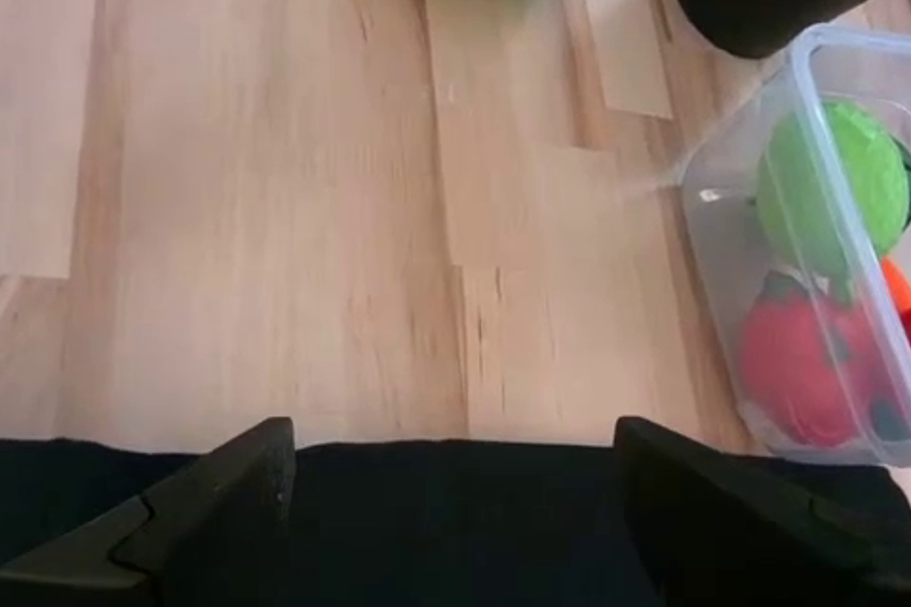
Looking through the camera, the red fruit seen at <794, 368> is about 23.8 centimetres away.
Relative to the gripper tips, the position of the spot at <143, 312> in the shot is higher.
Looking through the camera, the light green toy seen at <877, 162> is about 22.7 centimetres away.
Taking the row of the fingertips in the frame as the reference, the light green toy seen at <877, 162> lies above it.
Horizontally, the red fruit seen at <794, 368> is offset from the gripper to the right.
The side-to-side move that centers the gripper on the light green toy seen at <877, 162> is 16.3 centimetres right.
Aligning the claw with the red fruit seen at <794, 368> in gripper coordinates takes 13.9 centimetres right and 3.9 centimetres down.
